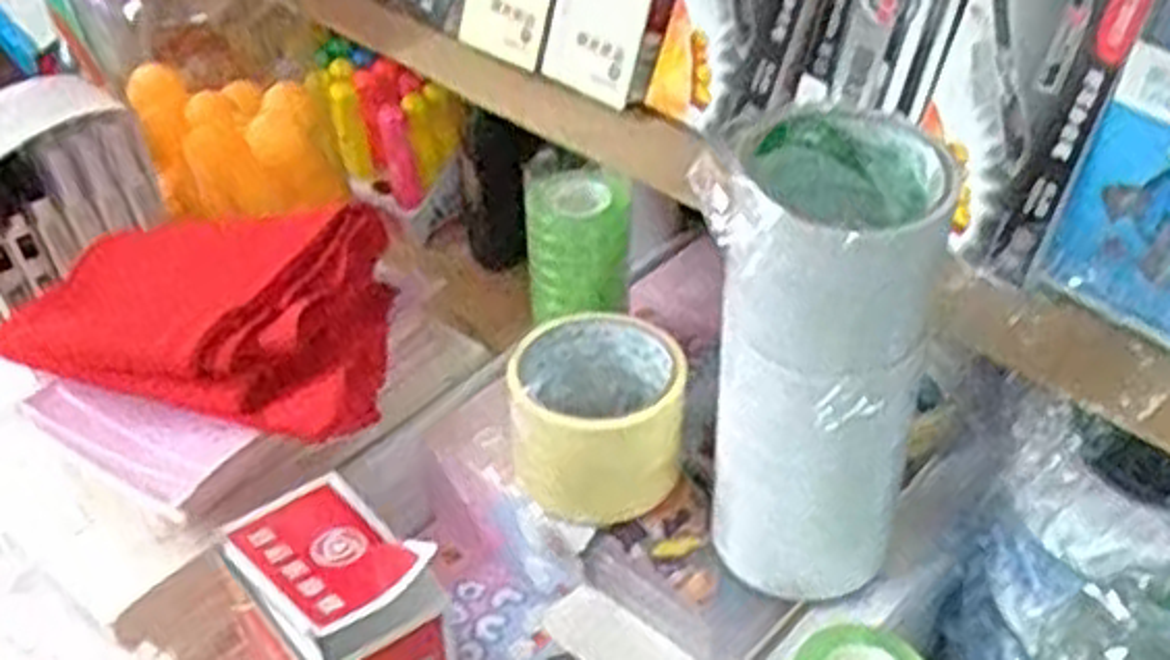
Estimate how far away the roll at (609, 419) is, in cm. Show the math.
Endpoints: (597, 312), (597, 527)
Actual size ≈ 11.3 cm
Size in the image = 527 − 312 = 215 px
Focal length ≈ 1250 px
Distance from the camera = focal length × actual size ÷ size in the image = 1250 × 11.3 ÷ 215 = 65.7 cm
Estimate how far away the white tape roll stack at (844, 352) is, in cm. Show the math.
Endpoints: (825, 105), (825, 600)
Actual size ≈ 22.2 cm
Size in the image = 600 − 105 = 495 px
Distance from the camera = focal length × actual size ÷ size in the image = 1250 × 22.2 ÷ 495 = 56.1 cm
